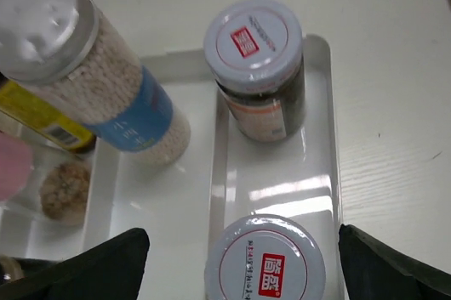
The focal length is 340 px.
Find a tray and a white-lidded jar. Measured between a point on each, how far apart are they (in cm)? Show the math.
Tray: at (229, 177), depth ≈ 26.8 cm
White-lidded jar: at (265, 266), depth ≈ 18.1 cm
Offset in the image plane ≈ 5.7 cm
Depth offset = 26.8 - 18.1 = 8.7 cm
Distance = √(offset in the image plane² + depth offset²) = √(5.7² + 8.7²) = 10.4 cm
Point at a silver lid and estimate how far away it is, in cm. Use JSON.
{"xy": [37, 26], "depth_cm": 15.0}
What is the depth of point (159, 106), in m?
0.24
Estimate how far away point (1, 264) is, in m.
0.20
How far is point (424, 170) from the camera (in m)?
0.25
